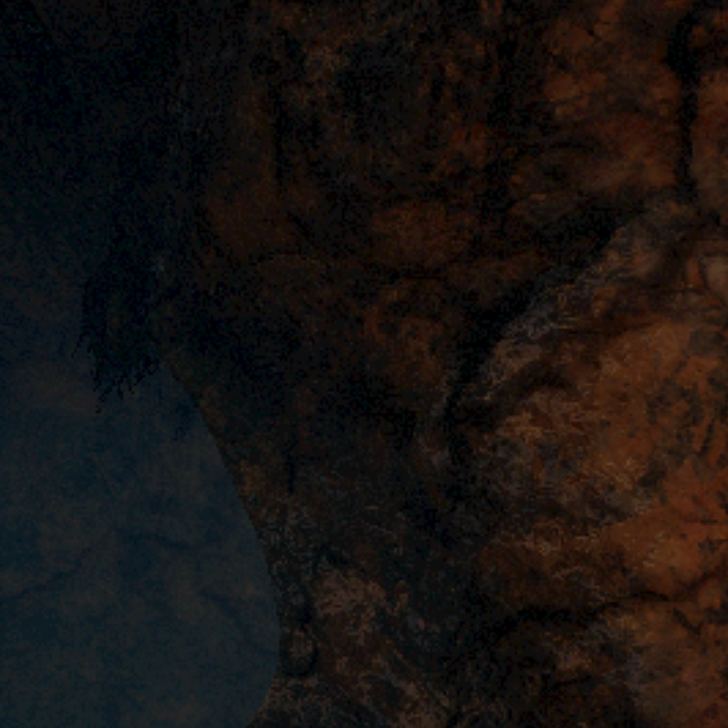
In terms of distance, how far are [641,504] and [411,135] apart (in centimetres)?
145

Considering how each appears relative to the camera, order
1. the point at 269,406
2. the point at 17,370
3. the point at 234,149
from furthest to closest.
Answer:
the point at 17,370 > the point at 269,406 > the point at 234,149

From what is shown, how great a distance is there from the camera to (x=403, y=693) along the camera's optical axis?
4.44m

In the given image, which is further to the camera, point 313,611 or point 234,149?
point 313,611

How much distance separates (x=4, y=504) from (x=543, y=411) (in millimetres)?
8266

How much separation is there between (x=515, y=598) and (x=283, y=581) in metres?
2.29

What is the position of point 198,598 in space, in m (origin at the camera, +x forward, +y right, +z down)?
(10.45, -2.05, 2.88)

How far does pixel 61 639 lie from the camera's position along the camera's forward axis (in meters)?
9.27

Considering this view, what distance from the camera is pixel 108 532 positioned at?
10.0m

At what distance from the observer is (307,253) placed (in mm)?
3862

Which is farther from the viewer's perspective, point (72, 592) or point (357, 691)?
point (72, 592)

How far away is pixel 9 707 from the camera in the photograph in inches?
337

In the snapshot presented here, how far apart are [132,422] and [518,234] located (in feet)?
26.2

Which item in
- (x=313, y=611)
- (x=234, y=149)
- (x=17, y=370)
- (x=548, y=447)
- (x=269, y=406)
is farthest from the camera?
(x=17, y=370)

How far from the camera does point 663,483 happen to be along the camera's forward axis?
116 inches

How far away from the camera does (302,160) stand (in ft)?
12.1

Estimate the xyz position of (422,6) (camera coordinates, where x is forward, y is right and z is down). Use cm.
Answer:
(314, 17, -120)

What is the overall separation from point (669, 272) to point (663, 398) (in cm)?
42

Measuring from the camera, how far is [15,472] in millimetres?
9591

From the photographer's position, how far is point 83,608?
956cm

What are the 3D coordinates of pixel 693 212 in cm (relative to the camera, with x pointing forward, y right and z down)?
(311, 102, -48)

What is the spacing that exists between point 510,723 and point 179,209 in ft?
9.90
